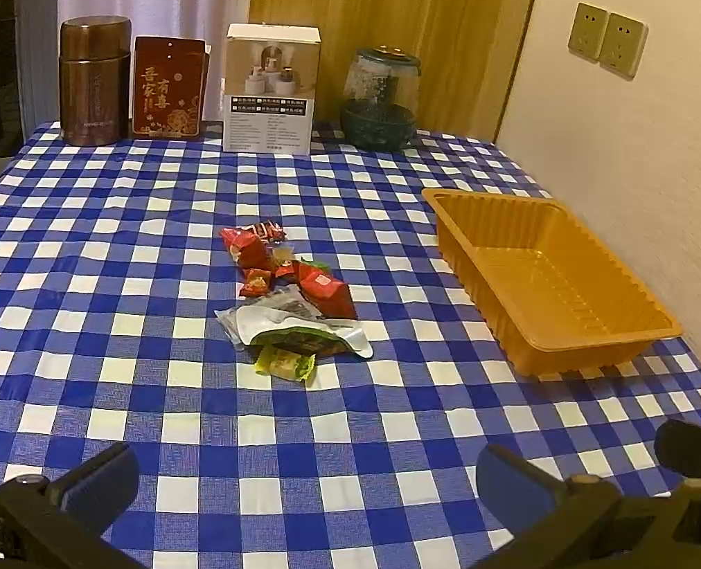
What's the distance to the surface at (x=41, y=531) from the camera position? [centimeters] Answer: about 6.5 cm
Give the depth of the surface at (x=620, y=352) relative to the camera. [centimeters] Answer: about 45.8 cm
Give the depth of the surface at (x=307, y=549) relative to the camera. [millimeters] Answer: about 292 mm
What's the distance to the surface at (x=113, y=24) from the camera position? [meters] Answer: about 0.633 m
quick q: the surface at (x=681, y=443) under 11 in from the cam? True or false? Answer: true
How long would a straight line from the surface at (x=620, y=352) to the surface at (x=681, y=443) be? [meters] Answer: about 0.333 m
